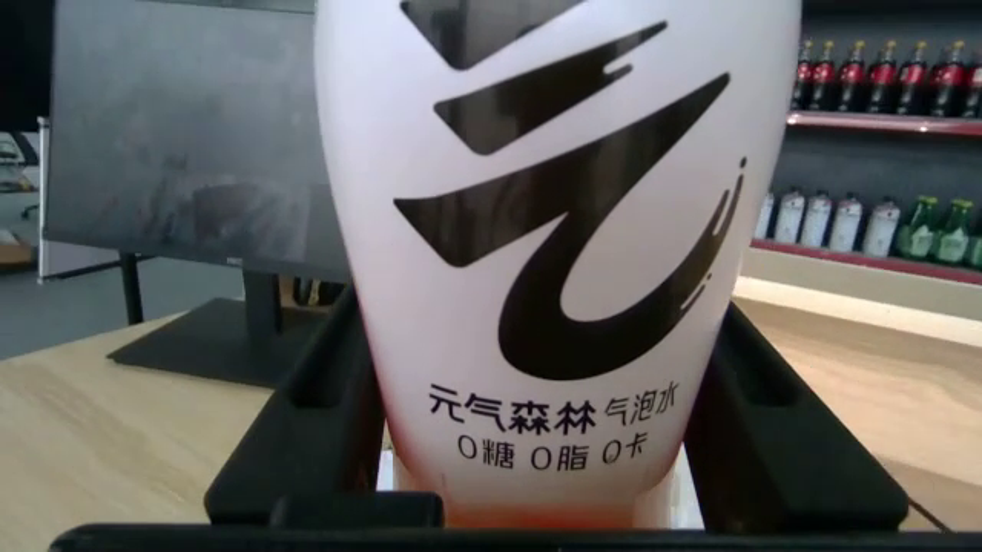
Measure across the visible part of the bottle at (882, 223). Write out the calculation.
True span: about 18.0 cm
Endpoints: (873, 254), (891, 197)
Span in pixels = sqrt((891 - 873)^2 + (254 - 197)^2) = 60 px
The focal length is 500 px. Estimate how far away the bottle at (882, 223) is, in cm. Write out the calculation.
Distance = focal length * true span / span in pixels = 500 * 18.0 / 60 = 150.0 cm
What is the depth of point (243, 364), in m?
0.514
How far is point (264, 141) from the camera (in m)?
0.482
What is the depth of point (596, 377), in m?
0.070
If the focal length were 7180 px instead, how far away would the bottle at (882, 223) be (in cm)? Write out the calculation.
Distance = focal length * true span / span in pixels = 7180 * 18.0 / 60 = 2154.0 cm
